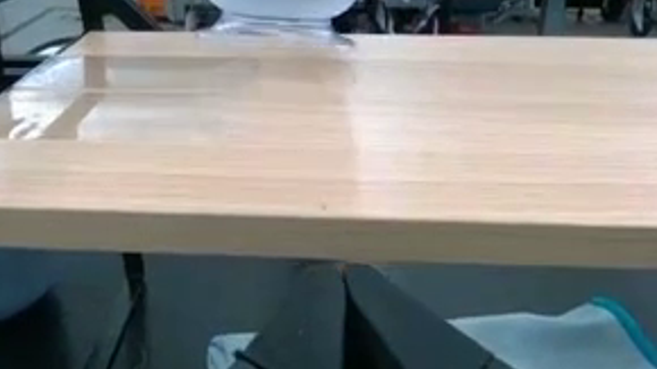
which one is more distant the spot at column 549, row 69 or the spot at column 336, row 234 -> The spot at column 549, row 69
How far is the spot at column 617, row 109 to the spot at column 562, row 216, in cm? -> 9.4 centimeters
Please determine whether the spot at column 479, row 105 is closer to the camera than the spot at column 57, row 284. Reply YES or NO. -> YES
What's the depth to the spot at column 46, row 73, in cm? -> 29.1 centimeters
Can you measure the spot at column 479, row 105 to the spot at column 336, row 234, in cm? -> 10.5 centimeters
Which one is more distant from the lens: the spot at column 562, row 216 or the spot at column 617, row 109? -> The spot at column 617, row 109
